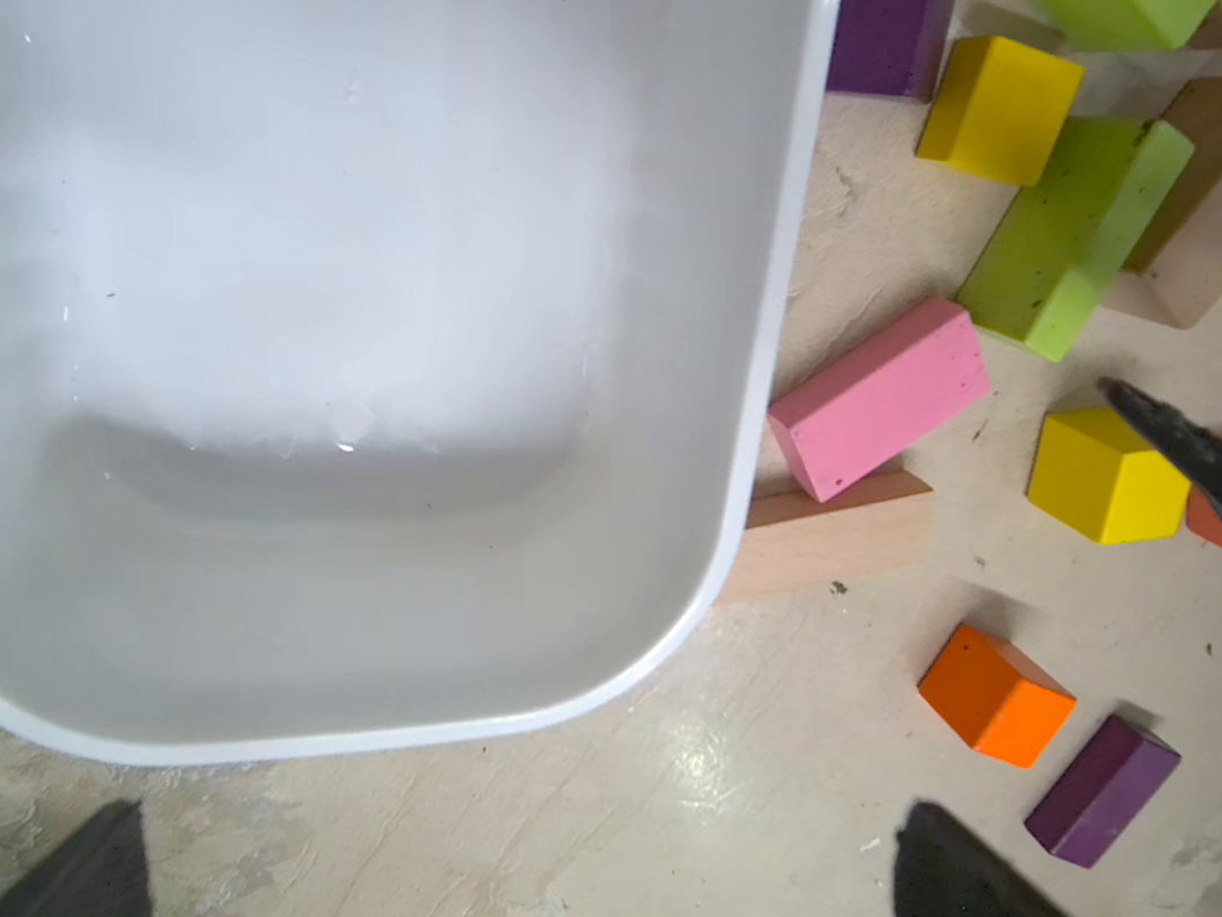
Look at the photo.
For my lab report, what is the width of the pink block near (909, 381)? about 32 mm
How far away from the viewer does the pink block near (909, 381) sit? about 219 mm
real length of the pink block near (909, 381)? about 62 mm
